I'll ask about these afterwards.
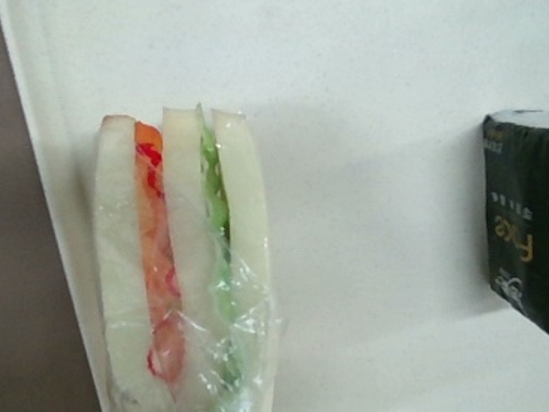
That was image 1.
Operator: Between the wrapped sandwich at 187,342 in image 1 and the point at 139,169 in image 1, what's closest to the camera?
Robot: The wrapped sandwich at 187,342 in image 1.
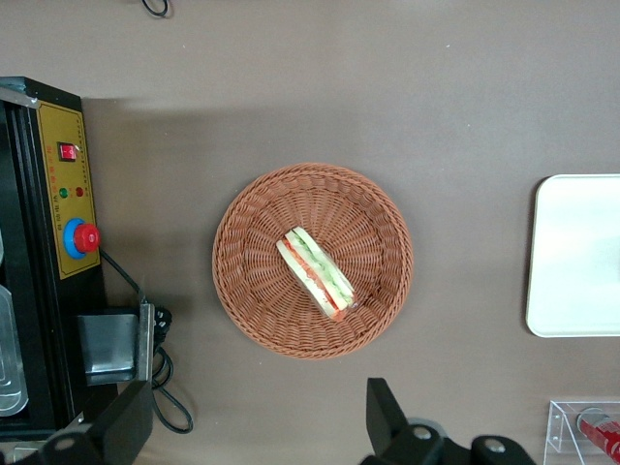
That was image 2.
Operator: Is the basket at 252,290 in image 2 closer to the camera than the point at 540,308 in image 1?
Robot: Nope.
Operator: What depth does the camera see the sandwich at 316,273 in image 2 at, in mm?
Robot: Approximately 512 mm.
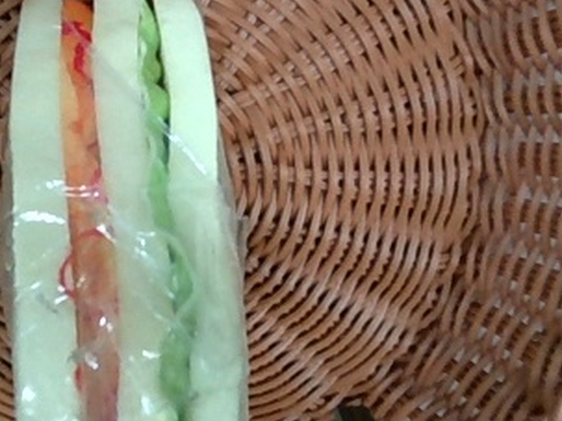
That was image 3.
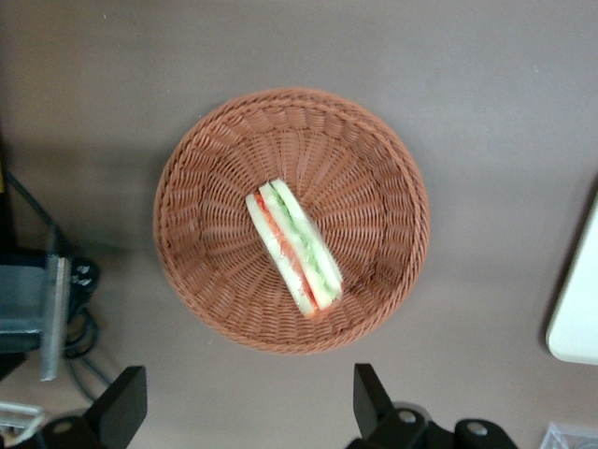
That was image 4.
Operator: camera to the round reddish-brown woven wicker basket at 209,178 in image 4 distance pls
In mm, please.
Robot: Approximately 412 mm.
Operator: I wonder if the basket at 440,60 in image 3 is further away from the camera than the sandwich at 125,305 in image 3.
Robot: Yep.
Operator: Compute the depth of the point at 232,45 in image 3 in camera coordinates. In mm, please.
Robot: Approximately 216 mm.
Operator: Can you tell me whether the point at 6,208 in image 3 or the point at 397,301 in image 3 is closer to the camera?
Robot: The point at 6,208 in image 3.
